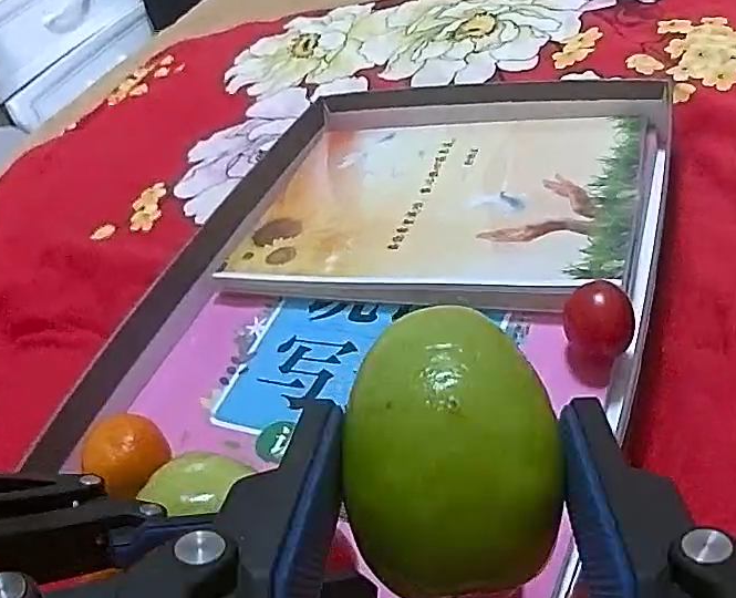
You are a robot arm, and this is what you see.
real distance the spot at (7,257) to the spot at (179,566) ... 46.1 centimeters
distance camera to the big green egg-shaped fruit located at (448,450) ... 10.3 centimeters
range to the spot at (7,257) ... 45.9 centimeters
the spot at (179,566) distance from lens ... 7.5 centimeters
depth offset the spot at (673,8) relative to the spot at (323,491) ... 30.9 centimeters
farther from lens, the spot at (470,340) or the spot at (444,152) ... the spot at (444,152)
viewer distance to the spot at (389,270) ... 30.6 centimeters
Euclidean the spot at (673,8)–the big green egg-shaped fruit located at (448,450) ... 42.7 centimeters
